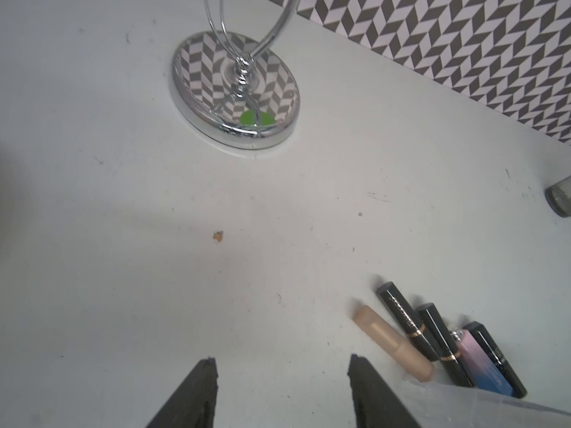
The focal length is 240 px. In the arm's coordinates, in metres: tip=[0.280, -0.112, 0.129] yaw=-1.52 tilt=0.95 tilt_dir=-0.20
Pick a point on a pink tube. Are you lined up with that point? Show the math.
Pink tube: at (477, 363)
Going straight down, the gripper lands at: (223, 356)
Error right in the picture ≈ 0.259 m
Error up in the picture ≈ -0.007 m
Picture right, in the arm's axes = (cos(yaw), sin(yaw)) = (cos(-1.52), sin(-1.52)) = (0.051, -0.999)
Picture up, in the arm's axes = (-sin(yaw), cos(yaw)) = (0.999, 0.051)
Move = error right × picture right + error up × picture up = 0.259 × (0.051, -0.999) + (-0.007) × (0.999, 0.051) = (0.006, -0.259) m
New position = tip + move = (0.280, -0.112) + (0.006, -0.259) = (0.286, -0.371) m
Length of the move = √(0.006² + (-0.259)²) = 0.259 m
Lined up (within 0.02 m)? 0.259 ≥ 0.02, so no
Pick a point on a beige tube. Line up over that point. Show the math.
Beige tube: at (392, 348)
Going straight down, the gripper lands at: (223, 356)
Error right in the picture ≈ 0.157 m
Error up in the picture ≈ 0.007 m
Picture right, in the arm's axes = (cos(yaw), sin(yaw)) = (cos(-1.52), sin(-1.52)) = (0.051, -0.999)
Picture up, in the arm's axes = (-sin(yaw), cos(yaw)) = (0.999, 0.051)
Move = error right × picture right + error up × picture up = 0.157 × (0.051, -0.999) + 0.007 × (0.999, 0.051) = (0.015, -0.156) m
New position = tip + move = (0.280, -0.112) + (0.015, -0.156) = (0.295, -0.268) m
Length of the move = √(0.015² + (-0.156)²) = 0.157 m
Lined up before moving (within 0.02 m)? 0.157 ≥ 0.02, so no
